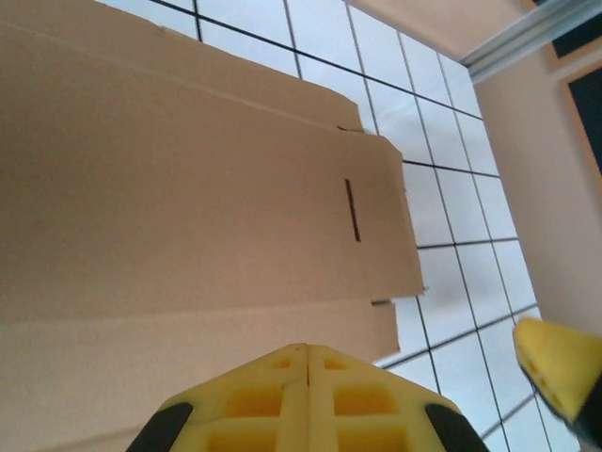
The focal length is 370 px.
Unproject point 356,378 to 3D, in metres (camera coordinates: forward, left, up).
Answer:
(0.073, -0.011, -0.030)

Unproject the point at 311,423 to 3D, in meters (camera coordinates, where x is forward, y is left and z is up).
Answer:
(0.059, -0.002, -0.031)

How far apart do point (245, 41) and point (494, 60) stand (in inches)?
20.59

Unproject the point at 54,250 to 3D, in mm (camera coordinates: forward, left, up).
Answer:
(191, 127, -11)

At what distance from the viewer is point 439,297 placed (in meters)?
0.40

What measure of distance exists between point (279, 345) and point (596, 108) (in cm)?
60.1

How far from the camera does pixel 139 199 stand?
0.23 metres

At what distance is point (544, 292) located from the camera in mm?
590

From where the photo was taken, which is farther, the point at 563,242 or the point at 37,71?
the point at 563,242

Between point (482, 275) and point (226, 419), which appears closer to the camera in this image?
point (226, 419)

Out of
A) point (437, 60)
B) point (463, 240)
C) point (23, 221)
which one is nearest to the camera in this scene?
point (23, 221)

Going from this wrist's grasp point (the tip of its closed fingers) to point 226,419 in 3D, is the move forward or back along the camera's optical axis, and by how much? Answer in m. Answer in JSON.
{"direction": "back", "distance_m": 0.034}

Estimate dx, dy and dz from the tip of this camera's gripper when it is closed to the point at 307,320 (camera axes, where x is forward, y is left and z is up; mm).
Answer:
(186, -5, -35)

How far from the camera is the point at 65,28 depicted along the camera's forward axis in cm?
22.5

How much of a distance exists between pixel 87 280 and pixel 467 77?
63.3cm

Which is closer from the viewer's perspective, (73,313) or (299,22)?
(73,313)

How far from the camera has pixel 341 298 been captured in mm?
307

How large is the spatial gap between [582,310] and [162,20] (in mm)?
660

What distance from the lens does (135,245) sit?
217 millimetres

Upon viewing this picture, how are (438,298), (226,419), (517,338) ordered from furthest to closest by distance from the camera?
1. (438,298)
2. (517,338)
3. (226,419)

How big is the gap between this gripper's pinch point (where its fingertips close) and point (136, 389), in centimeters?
14.6

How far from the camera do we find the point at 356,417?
60 millimetres

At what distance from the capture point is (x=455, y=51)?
63.3 cm

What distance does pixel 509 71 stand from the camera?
2.098ft

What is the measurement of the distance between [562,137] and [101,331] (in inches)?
26.59

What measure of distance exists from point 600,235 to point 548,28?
331mm

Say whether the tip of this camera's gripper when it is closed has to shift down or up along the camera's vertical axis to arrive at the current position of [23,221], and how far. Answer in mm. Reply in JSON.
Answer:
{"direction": "up", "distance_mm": 37}
